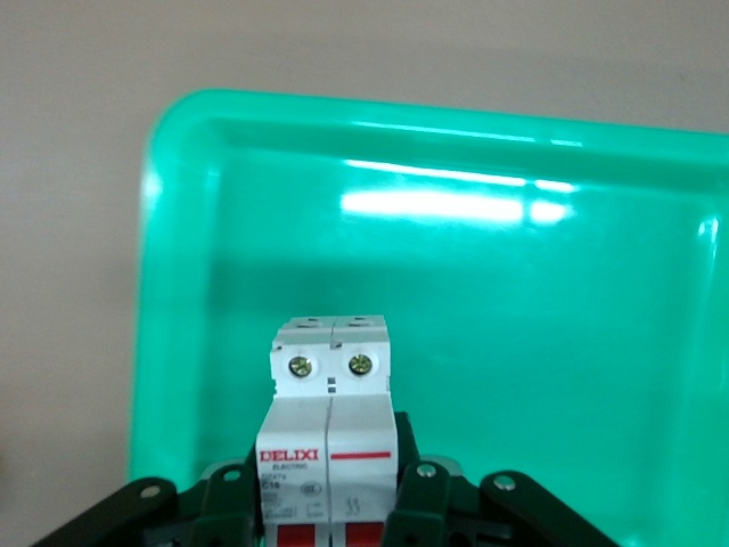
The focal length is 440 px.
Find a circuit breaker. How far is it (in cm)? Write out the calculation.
Pixel: (327, 435)
Edge pixels: (260, 431), (395, 431)
Size in the image = 395 - 260 = 135 px
Actual size ≈ 3.7 cm
Distance from the camera = focal length × actual size / size in the image = 440 × 3.7 / 135 = 12.1 cm
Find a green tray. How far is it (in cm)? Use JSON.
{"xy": [540, 261], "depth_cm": 24.9}
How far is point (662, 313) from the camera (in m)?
0.25
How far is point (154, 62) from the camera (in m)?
0.25
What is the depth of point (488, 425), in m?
0.26
